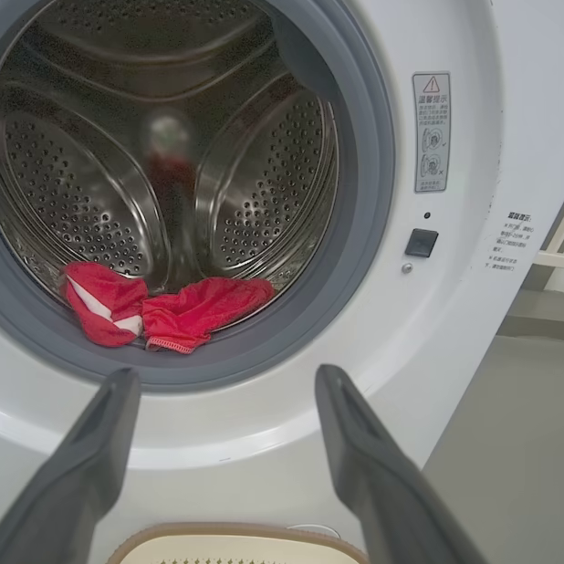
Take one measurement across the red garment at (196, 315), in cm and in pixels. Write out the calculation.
True size ~ 13.5 cm
Opposite edges: (146, 333), (273, 289)
Size in the image = sqrt((273 - 146)**2 + (333 - 289)**2) = 134 px
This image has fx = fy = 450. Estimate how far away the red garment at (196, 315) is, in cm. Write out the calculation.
Depth = focal length * true size / size in the image = 450 * 13.5 / 134 = 45.3 cm
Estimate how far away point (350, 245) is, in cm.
34.5
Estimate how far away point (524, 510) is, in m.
0.722
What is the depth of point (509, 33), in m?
0.261
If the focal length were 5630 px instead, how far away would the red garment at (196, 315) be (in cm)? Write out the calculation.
Depth = focal length * true size / size in the image = 5630 * 13.5 / 134 = 567.2 cm
